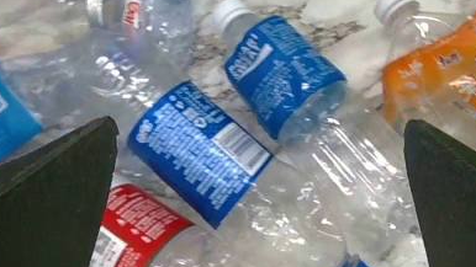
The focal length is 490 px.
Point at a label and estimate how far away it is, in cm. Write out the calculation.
Position in the image: (199, 150)
Opposite edges: (151, 108), (245, 192)
Size in pixels = √((245 - 151)² + (192 - 108)²) = 126 px
True size ≈ 7.4 cm
Depth = focal length × true size / size in pixels = 490 × 7.4 / 126 = 28.8 cm
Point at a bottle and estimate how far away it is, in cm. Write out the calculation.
Position in the image: (333, 137)
Opposite edges: (282, 144), (351, 91)
Size in pixels = √((351 - 282)² + (144 - 91)²) = 87 px
True size ≈ 6.1 cm
Depth = focal length × true size / size in pixels = 490 × 6.1 / 87 = 34.4 cm
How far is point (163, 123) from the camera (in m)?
0.284
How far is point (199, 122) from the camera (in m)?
0.288
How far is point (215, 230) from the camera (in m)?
0.277
